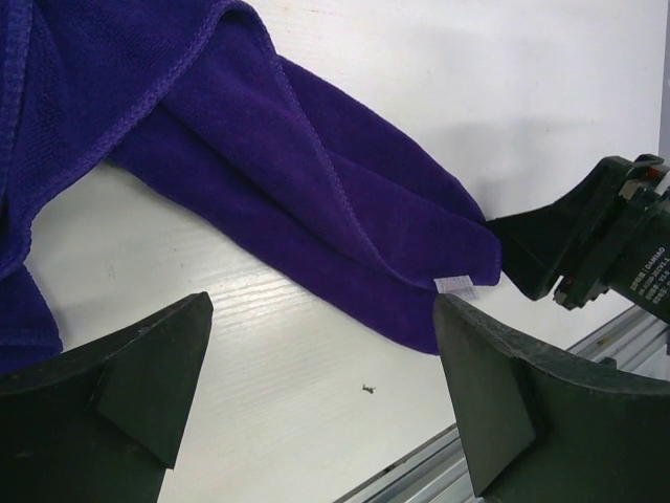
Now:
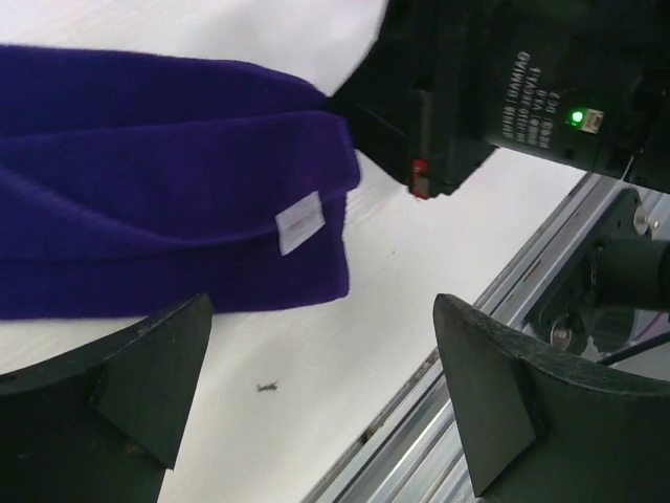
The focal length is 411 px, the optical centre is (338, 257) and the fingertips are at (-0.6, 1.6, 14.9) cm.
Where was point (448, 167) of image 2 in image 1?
[588, 292]
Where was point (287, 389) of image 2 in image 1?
[379, 396]
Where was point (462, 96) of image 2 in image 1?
[620, 256]
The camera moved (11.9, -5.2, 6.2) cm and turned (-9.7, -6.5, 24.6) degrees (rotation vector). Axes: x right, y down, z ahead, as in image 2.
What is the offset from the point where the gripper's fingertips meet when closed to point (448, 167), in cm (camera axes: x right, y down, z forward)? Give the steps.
Same point in image 1: (588, 292)
Lens distortion: small
Corrected for the turn = (588, 292) rotated by (9.7, 6.5, -24.6) degrees = (638, 95)
Shift in x = 638 - 448 = 190 px
Pixels from centre = 638 - 338 = 300 px
Depth = (focal length * move right - pixels from centre * move ahead) / shift = (411 * 11.9 - 300 * 6.2) / 190 = (4890.9 - 1860) / 190 = 3030.9 / 190 = 16.0 cm
Right of the camera = (x - centre x) * depth / focal length = (448 - 338) * 16.0 / 411 = 4.3 cm
Down from the camera = (y - centre y) * depth / focal length = (167 - 257) * 16.0 / 411 = -3.5 cm
From the fingertips = (right, down, depth) - fingertips = (4.3, -3.5, 16.0) - (-0.6, 1.6, 14.9) = (4.9, -5.1, 1.1) cm
Would the fingertips close on that exact spot? no
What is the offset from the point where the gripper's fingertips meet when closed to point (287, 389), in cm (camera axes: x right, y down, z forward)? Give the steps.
Same point in image 1: (379, 396)
Lens distortion: small
Corrected for the turn = (379, 396) rotated by (9.7, 6.5, -24.6) degrees = (463, 288)
Shift in x = 463 - 287 = 176 px
Pixels from centre = 463 - 338 = 125 px
Depth = (focal length * move right - pixels from centre * move ahead) / shift = (411 * 11.9 - 125 * 6.2) / 176 = (4890.9 - 775) / 176 = 4115.9 / 176 = 23.4 cm
Right of the camera = (x - centre x) * depth / focal length = (287 - 338) * 23.4 / 411 = -2.9 cm
Down from the camera = (y - centre y) * depth / focal length = (389 - 257) * 23.4 / 411 = 7.5 cm
From the fingertips = (right, down, depth) - fingertips = (-2.9, 7.5, 23.4) - (-0.6, 1.6, 14.9) = (-2.3, 5.9, 8.5) cm
Would the fingertips close on that exact spot? no
